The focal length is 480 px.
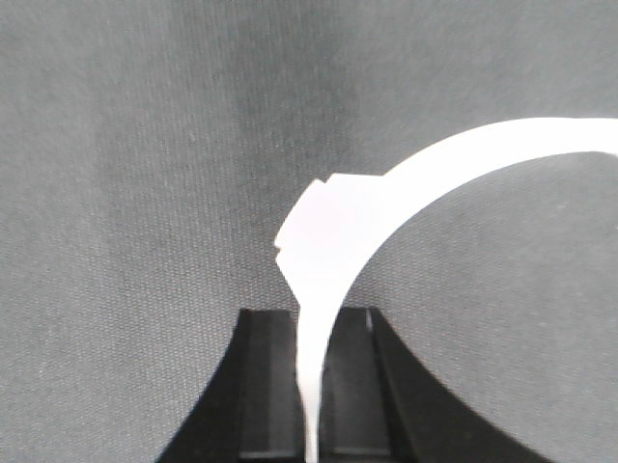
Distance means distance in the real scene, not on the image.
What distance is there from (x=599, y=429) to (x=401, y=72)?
0.189 metres

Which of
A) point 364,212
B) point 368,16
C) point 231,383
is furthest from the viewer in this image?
point 368,16

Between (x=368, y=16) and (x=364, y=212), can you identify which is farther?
(x=368, y=16)

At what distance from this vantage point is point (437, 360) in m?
0.225

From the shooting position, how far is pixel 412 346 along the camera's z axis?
0.741 ft

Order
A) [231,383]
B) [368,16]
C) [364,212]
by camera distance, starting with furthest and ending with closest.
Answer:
[368,16] > [364,212] > [231,383]

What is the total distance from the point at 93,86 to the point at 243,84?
0.237 feet

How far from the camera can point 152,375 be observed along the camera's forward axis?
9.17 inches

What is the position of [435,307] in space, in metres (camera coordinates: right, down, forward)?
(0.060, 0.043, 0.224)

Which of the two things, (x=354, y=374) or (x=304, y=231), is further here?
(x=304, y=231)

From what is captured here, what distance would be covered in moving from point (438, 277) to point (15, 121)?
0.215 metres

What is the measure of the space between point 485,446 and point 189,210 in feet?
0.602

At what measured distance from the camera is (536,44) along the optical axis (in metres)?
0.215

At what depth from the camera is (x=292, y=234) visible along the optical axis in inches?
5.03

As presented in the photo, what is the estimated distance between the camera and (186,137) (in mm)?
227

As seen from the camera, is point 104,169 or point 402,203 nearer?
point 402,203

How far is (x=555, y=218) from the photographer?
8.60 inches

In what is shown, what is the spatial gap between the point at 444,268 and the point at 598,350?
0.078 m

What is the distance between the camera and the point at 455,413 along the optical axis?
2.95 inches

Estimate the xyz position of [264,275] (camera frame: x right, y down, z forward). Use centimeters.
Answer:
(-2.1, 2.9, 22.7)

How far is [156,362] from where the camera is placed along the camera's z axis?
23.3 centimetres

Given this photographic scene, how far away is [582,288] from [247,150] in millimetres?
166

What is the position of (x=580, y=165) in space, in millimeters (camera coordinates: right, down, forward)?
(123, -23, 216)
